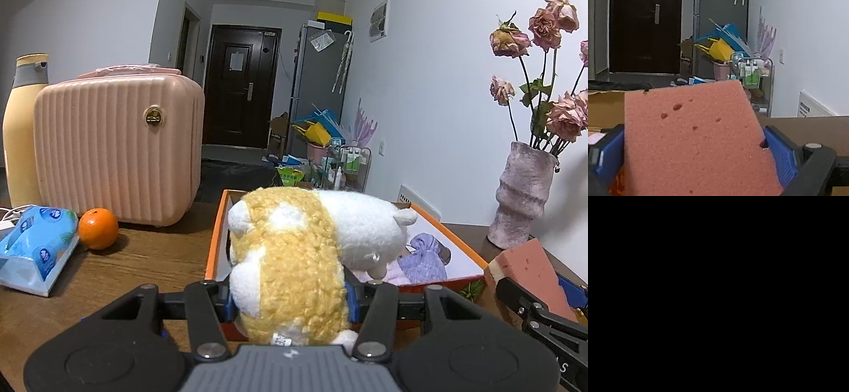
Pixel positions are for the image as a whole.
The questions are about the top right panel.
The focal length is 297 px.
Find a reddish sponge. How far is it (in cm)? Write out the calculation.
Location: (695, 143)
Edge pixels: (624, 151), (763, 148)
Span in the image = sqrt((763 - 624)**2 + (151 - 148)**2) = 139 px
Actual span ~ 6.1 cm
Distance = focal length * actual span / span in the image = 297 * 6.1 / 139 = 13.0 cm
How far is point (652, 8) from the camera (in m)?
4.70
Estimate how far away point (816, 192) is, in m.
0.07
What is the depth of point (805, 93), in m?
1.39
